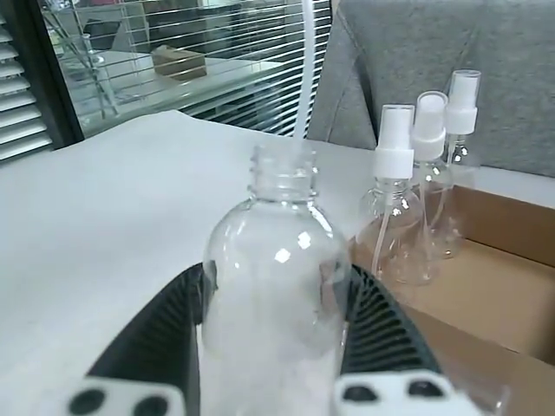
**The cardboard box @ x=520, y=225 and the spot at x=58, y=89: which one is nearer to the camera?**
The cardboard box @ x=520, y=225

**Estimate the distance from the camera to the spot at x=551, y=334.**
28 centimeters

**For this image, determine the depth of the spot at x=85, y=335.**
32 centimeters

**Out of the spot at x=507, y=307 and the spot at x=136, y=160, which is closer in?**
The spot at x=507, y=307

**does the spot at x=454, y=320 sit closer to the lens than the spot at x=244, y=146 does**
Yes

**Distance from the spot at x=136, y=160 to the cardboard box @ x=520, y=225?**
51 centimeters

